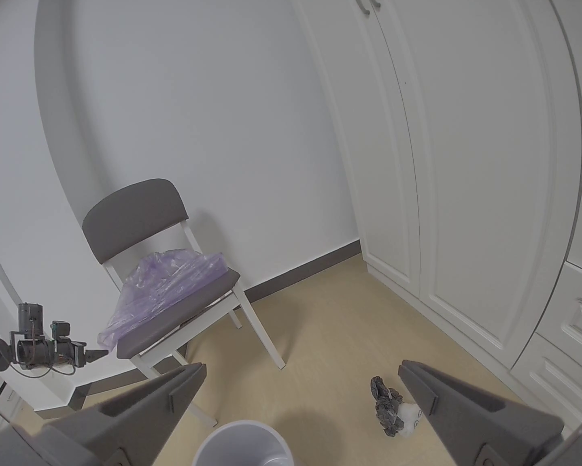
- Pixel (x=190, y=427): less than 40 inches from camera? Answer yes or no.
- Yes.
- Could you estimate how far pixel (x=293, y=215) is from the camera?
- 43.3 inches.
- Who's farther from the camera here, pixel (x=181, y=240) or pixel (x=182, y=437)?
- Pixel (x=181, y=240).
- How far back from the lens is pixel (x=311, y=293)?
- 42.1 inches.
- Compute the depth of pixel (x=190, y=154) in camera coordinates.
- 35.0 inches.
